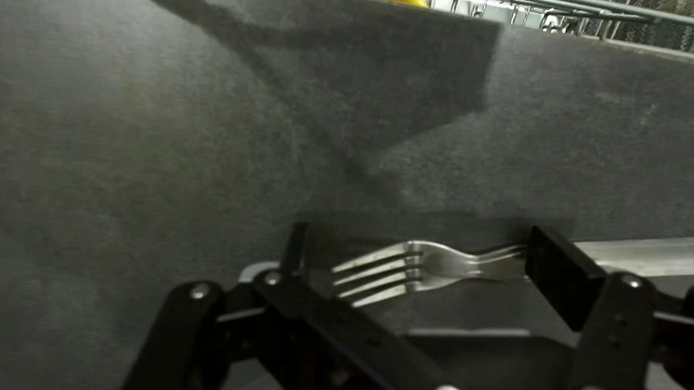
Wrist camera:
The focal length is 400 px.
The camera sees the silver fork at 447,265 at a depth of 16.9 cm.
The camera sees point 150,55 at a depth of 13.8 cm.
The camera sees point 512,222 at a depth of 16.4 cm.
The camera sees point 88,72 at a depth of 14.0 cm.
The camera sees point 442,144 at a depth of 15.0 cm.
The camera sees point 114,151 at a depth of 15.2 cm.
